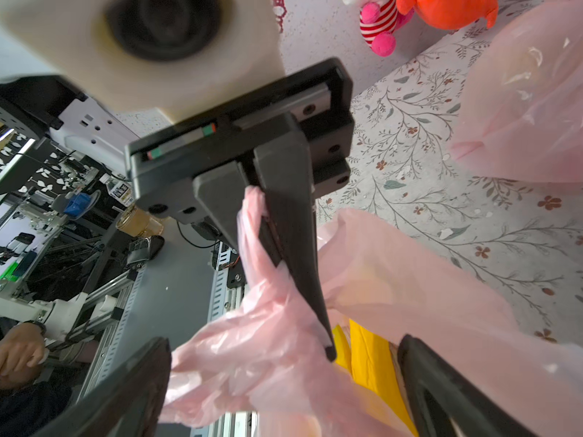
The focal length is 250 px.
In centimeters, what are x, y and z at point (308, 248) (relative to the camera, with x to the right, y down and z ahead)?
(0.6, 1.0, 9.2)

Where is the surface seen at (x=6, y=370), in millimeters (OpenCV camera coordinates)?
(-834, 415, 701)

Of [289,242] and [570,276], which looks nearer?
[289,242]

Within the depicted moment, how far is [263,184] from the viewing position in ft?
0.30

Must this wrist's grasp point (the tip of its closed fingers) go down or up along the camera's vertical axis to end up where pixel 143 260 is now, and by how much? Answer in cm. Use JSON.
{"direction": "down", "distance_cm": 7.5}

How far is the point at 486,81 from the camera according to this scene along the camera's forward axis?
0.27m

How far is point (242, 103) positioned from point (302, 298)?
75 mm

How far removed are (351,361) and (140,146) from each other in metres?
0.24

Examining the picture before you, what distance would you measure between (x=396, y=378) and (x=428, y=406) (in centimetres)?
17.4

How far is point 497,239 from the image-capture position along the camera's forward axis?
27.4 cm

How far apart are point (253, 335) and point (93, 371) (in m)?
0.80

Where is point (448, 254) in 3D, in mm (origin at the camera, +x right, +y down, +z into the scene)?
(185, 40, 293)

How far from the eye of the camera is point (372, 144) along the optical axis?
45.9 centimetres

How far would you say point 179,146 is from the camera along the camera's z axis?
9.7cm

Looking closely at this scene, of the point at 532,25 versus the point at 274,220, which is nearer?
the point at 274,220

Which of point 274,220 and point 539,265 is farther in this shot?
point 539,265

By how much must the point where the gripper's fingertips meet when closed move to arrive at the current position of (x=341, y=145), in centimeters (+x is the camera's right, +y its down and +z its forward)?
(2.7, -8.4, 3.0)

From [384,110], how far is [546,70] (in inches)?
10.95

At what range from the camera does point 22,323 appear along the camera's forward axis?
77.1cm

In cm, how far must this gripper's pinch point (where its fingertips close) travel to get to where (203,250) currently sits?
56.5

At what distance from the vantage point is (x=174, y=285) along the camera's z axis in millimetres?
609

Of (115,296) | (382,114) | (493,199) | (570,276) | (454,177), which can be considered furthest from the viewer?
(115,296)

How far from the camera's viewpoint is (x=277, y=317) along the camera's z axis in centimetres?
8.8

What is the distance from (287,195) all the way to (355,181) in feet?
1.21

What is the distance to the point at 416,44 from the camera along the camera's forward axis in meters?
0.53

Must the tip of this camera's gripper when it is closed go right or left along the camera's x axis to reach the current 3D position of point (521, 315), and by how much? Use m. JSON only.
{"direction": "right", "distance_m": 0.215}

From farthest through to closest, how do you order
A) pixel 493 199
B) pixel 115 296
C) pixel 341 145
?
pixel 115 296 > pixel 493 199 > pixel 341 145
